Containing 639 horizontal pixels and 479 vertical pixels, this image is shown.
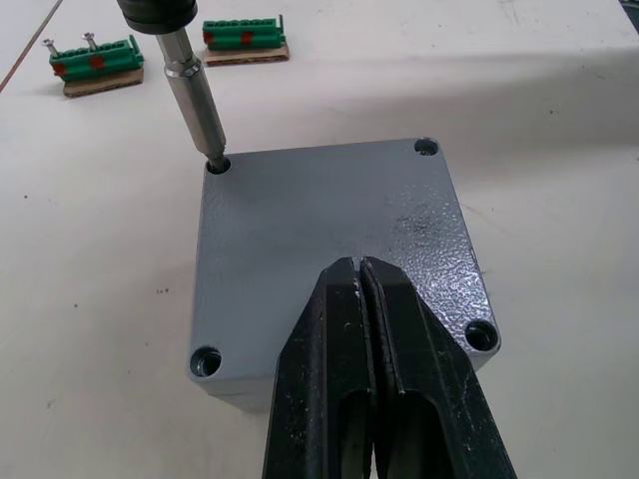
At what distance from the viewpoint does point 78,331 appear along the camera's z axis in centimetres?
15.1

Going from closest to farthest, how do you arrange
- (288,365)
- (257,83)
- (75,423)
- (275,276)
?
(288,365), (275,276), (75,423), (257,83)

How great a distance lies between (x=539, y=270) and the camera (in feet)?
0.525

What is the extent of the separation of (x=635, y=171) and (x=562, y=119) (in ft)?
0.144

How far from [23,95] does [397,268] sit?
9.69 inches

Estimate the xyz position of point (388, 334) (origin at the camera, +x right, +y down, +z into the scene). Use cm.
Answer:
(1.2, 1.6, 6.7)

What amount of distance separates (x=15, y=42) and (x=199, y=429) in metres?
0.270

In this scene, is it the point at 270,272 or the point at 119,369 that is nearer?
the point at 270,272

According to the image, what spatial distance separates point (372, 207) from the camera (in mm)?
113

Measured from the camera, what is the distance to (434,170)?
0.391 ft

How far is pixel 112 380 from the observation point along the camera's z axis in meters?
0.141

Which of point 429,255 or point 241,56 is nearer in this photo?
point 429,255

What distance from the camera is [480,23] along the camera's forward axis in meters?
0.254

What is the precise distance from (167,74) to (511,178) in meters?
0.158

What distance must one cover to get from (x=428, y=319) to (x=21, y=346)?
0.157m

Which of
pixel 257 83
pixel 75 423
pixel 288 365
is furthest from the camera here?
pixel 257 83

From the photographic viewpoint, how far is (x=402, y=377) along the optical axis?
0.060 m

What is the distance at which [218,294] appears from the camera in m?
0.102

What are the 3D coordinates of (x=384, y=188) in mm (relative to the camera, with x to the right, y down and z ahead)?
(19, -15, 116)

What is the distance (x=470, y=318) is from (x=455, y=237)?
24mm

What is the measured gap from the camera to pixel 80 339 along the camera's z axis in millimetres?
149

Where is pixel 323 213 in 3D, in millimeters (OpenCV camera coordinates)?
(1, -7, 112)
